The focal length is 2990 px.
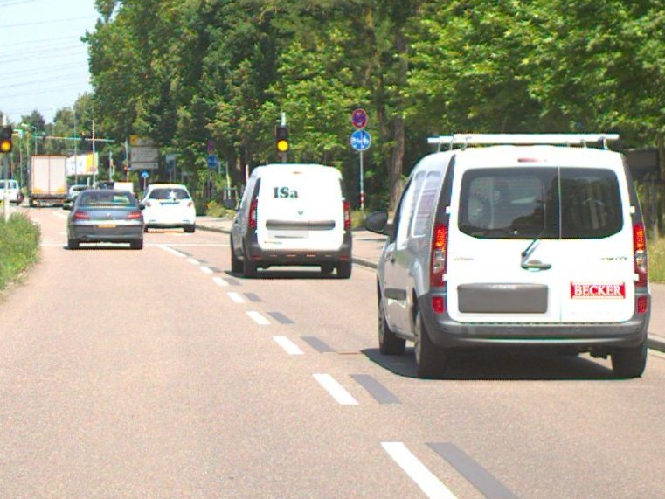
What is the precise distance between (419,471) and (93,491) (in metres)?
1.96

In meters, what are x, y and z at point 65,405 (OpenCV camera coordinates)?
(-1.76, 1.03, 19.72)

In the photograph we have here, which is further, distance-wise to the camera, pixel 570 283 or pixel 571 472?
pixel 570 283

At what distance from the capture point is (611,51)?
43.7m

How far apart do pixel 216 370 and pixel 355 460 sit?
299 inches

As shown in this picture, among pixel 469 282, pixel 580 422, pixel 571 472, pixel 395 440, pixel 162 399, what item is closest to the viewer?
pixel 571 472

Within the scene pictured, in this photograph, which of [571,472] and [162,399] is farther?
[162,399]

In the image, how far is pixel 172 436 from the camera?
17.4 metres

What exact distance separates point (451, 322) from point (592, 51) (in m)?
21.8

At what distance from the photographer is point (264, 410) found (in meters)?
19.3

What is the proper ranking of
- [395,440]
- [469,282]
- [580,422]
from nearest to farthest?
[395,440] → [580,422] → [469,282]

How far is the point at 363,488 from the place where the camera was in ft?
48.0

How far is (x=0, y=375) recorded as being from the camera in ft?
74.8

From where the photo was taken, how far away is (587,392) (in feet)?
69.1

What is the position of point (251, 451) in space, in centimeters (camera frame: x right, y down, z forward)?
(-45, 112, 1664)

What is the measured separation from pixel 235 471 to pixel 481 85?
4459 cm

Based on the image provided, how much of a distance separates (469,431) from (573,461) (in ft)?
5.82

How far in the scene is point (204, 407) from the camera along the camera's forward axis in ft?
64.5

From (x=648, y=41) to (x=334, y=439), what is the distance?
2704 cm

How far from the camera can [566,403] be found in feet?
66.7

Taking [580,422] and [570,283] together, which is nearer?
[580,422]

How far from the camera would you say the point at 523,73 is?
169 feet

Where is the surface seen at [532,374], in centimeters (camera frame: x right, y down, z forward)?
(154, 95, 2312)
